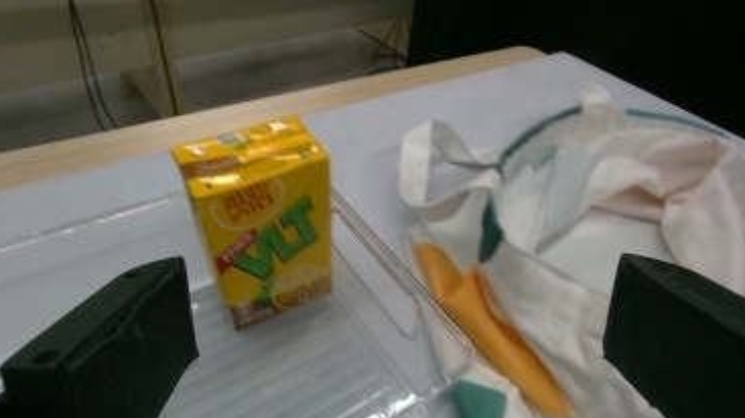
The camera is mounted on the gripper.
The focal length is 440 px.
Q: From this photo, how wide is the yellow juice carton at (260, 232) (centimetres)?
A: 6.4 cm
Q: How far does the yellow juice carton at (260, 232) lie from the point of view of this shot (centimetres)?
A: Approximately 21.7 cm.
